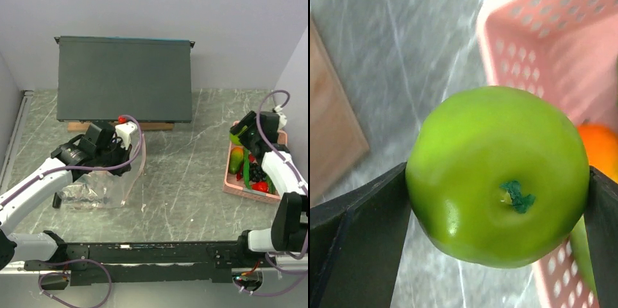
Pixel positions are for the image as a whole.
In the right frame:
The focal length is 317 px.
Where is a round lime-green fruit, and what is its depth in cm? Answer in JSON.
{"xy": [487, 141], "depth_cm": 10.6}
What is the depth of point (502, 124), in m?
0.109
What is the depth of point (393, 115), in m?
0.365
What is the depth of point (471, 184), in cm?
10.5
